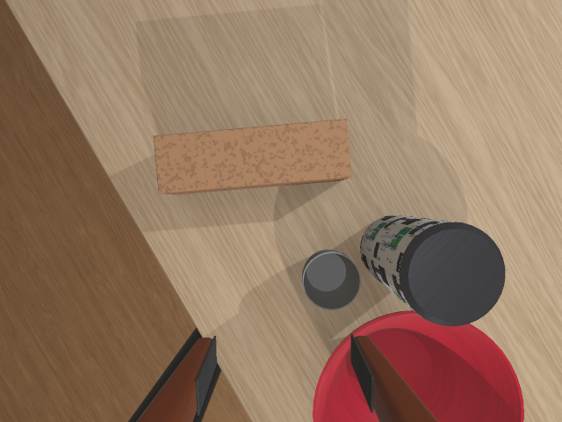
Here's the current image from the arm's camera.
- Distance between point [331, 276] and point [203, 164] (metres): 0.159 m
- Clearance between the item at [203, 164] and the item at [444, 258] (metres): 0.050 m
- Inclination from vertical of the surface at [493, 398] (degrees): 28 degrees
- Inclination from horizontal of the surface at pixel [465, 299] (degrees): 0 degrees
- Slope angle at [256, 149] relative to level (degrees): 0 degrees
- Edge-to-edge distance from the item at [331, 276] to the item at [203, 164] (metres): 0.062 m
